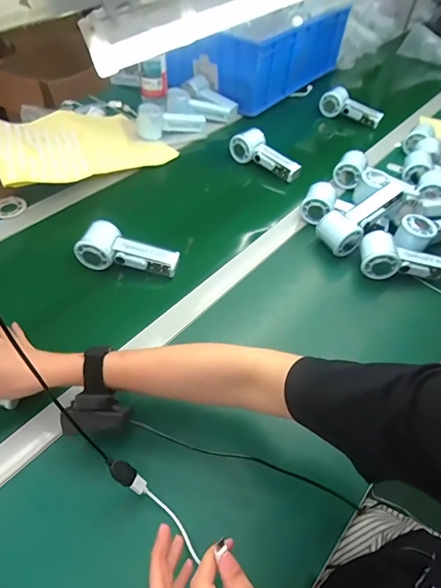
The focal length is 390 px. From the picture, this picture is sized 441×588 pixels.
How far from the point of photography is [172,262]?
61.4cm

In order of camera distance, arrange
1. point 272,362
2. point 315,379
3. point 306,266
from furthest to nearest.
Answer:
point 306,266
point 272,362
point 315,379

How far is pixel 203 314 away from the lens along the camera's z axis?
1.891 feet

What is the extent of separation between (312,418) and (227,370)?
0.306ft

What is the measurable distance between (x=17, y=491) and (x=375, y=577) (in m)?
0.414

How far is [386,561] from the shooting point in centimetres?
47.2

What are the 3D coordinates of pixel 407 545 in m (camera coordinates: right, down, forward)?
(0.231, 0.311, 0.482)

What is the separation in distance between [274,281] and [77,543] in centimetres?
41.5

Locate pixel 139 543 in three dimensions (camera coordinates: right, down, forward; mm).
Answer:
(-86, 262, 411)

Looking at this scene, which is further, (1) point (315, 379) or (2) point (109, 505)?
(2) point (109, 505)

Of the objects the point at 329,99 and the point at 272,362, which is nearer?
the point at 272,362

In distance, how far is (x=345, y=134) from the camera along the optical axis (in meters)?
1.059

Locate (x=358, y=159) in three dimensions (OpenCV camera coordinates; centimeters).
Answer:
(27.3, -26.7, 77.2)

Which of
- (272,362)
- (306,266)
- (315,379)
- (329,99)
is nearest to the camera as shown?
(315,379)

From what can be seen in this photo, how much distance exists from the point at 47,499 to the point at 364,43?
68.05 inches

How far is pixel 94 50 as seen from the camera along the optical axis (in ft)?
0.900

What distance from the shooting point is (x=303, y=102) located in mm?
1144

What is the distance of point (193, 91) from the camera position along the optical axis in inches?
38.45

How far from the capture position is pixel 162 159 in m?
0.817

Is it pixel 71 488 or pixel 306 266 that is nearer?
pixel 71 488

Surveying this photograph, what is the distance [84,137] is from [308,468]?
0.744m

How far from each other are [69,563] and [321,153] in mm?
1155

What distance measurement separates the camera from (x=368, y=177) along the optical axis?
74.1 cm
